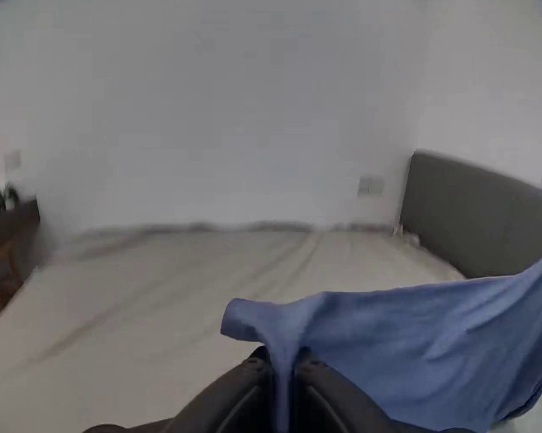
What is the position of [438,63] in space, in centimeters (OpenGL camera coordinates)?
(94.0, 92.9, -102.4)

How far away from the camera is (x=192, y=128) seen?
3.578 ft

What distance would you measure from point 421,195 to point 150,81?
152.7 cm

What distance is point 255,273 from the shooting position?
0.905 meters

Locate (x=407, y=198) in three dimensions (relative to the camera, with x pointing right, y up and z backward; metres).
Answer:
(0.824, 0.126, -1.338)

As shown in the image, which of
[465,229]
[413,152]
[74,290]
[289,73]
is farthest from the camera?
[413,152]

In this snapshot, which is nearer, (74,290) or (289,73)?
(74,290)

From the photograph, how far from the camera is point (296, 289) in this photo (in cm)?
82.6

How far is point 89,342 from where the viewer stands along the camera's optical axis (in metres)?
0.492

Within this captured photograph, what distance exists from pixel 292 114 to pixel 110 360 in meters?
1.214

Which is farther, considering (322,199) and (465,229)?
(322,199)

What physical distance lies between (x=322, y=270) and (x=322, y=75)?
946 mm

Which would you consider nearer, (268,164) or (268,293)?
(268,293)

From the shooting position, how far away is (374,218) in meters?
1.418

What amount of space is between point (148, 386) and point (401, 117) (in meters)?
1.630

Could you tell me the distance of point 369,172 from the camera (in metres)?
1.315

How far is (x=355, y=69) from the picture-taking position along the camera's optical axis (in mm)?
1100

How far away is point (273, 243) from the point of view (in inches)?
46.01

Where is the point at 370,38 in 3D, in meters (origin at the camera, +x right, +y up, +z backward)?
(0.519, 0.994, -1.040)

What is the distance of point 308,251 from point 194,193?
2.079 ft

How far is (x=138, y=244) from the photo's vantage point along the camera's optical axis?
1.061m

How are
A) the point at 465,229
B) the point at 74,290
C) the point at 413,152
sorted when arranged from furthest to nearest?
the point at 413,152
the point at 465,229
the point at 74,290

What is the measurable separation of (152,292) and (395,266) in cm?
101.6
